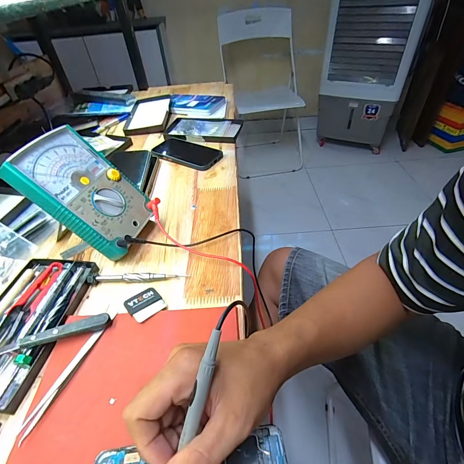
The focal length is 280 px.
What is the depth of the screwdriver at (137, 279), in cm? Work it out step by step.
Edge pixels: (87, 279), (188, 276)
True size across the view ≈ 13.0 cm
Size in pixels = √((188 - 87)² + (279 - 276)²) = 101 px
Depth = focal length · true size / size in pixels = 280 · 13.0 / 101 = 36.0 cm
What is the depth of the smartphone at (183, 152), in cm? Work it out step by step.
Edge pixels: (156, 146), (217, 162)
True size across the view ≈ 13.6 cm
Size in pixels = √((217 - 156)² + (162 - 146)²) = 63 px
Depth = focal length · true size / size in pixels = 280 · 13.6 / 63 = 60.4 cm
